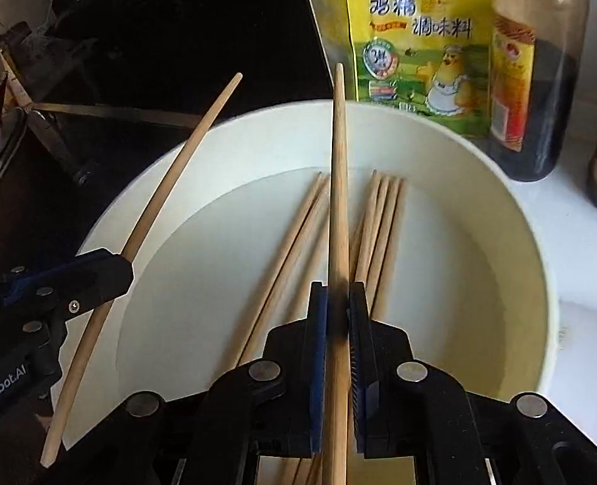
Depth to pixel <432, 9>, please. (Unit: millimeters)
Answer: 253 millimeters
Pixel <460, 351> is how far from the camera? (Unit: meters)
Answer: 0.192 meters
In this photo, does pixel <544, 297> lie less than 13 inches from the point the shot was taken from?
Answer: yes
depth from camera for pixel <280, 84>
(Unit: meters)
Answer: 0.323 meters
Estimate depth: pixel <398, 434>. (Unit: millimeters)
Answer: 67 millimeters
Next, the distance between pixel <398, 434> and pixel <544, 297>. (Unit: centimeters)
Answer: 11.5 centimeters
